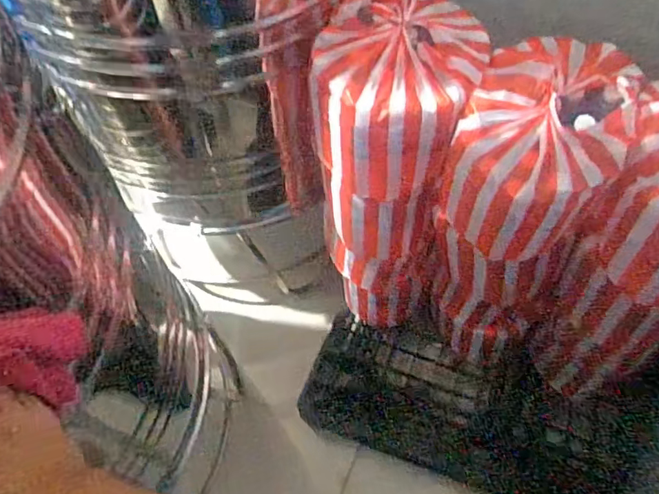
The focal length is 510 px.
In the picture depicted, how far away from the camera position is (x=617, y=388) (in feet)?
3.240

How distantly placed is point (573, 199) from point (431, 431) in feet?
2.810

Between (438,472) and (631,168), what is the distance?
0.952m

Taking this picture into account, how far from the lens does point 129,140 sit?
1134mm

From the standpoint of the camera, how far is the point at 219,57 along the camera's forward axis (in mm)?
1026

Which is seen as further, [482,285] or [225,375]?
[225,375]

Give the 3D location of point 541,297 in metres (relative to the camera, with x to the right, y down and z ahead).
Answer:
(0.467, 0.113, 1.083)

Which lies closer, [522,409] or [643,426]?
[643,426]

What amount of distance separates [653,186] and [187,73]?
2.843 feet

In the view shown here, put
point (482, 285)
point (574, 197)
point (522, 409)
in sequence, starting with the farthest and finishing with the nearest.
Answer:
1. point (522, 409)
2. point (482, 285)
3. point (574, 197)

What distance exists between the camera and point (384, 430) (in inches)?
55.88

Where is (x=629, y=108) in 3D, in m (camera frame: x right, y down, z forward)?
(0.444, -0.206, 0.711)

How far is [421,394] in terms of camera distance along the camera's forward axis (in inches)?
54.92

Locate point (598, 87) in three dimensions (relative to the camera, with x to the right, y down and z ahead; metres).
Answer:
(0.423, -0.252, 0.759)

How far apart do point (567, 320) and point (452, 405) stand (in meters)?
0.443

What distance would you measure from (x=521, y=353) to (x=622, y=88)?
682 millimetres

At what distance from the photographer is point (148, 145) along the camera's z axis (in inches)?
45.30

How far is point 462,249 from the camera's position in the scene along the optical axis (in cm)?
99.6

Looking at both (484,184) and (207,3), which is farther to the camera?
(207,3)

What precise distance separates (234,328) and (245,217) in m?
0.494

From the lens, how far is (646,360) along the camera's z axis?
0.887 metres

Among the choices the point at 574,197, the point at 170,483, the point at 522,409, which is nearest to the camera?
the point at 574,197

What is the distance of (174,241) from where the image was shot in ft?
5.536
